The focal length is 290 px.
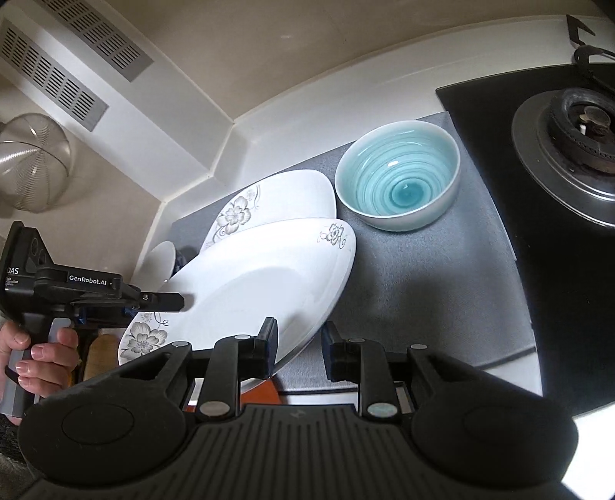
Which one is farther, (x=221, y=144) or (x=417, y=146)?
(x=221, y=144)

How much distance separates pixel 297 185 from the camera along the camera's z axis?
340mm

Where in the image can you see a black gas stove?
(577, 154)

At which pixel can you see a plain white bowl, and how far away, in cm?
(162, 262), 37.9 cm

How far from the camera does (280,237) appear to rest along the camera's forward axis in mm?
223

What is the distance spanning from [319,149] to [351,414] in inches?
15.52

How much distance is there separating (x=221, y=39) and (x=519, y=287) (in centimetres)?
52.2

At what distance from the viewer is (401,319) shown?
0.225 metres

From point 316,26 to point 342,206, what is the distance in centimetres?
30.3

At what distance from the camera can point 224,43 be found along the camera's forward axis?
36.5 cm

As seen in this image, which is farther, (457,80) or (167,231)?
(167,231)

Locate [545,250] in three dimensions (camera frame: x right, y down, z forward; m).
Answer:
(0.199, -0.006, 0.173)

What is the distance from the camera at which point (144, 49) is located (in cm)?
33.5

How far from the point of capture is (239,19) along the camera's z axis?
325 mm

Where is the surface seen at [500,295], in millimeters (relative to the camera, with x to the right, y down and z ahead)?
(153, 29, 183)

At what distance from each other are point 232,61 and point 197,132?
0.141 metres

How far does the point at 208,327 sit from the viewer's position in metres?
0.213

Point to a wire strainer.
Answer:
[35, 165]

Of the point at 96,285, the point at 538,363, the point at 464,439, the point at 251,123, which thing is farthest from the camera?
the point at 251,123

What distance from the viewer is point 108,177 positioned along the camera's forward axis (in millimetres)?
414
